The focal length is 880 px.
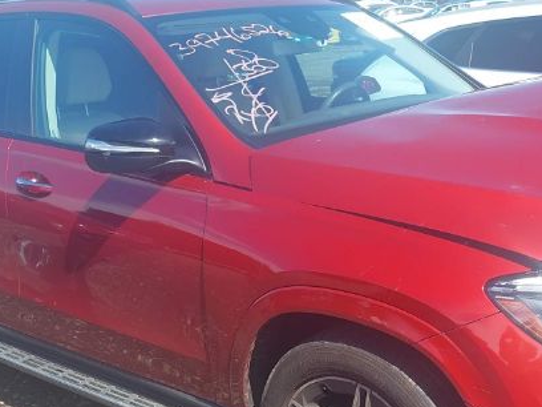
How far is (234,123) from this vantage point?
3.10 metres

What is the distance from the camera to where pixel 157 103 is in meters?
3.28

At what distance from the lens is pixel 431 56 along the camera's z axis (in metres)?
4.26

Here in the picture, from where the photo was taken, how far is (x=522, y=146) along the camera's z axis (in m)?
2.66

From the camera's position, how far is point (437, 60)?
168 inches

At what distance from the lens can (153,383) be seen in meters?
3.29

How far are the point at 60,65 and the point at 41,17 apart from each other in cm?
27

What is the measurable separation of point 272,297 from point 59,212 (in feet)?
3.78

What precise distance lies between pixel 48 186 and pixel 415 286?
173 cm

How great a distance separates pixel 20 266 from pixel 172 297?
3.14 ft

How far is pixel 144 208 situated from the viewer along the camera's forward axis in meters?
3.13

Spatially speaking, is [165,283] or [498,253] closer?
[498,253]

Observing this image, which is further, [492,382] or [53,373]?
[53,373]

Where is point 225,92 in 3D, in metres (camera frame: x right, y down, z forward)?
(-0.16, -0.40, 3.23)

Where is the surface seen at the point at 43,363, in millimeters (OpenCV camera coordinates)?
(-980, 689, 3782)

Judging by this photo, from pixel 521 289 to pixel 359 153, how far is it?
74 cm

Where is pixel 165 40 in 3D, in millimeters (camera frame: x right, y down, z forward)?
(-393, -604, 3379)

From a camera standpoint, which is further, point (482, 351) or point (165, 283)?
point (165, 283)

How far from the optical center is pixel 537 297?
2249mm

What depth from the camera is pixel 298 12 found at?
3.98m

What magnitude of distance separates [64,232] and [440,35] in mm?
4585

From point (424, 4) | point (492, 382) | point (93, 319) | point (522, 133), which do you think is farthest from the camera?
point (424, 4)

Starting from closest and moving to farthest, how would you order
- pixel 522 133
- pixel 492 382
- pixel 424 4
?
pixel 492 382, pixel 522 133, pixel 424 4
